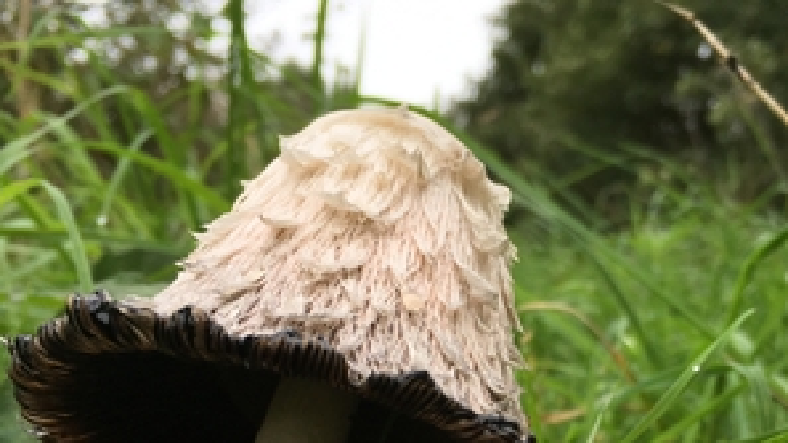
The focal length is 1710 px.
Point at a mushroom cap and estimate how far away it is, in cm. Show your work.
Pixel: (338, 316)
Opposite edges: (14, 364), (513, 338)
Span in the image = √((513 - 14)² + (364 - 338)²) = 500 px
Real span ≈ 6.4 cm
Depth = focal length × real span / span in the image = 1710 × 6.4 / 500 = 21.9 cm
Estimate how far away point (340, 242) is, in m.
0.22
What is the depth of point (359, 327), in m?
0.21
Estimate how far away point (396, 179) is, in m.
0.22
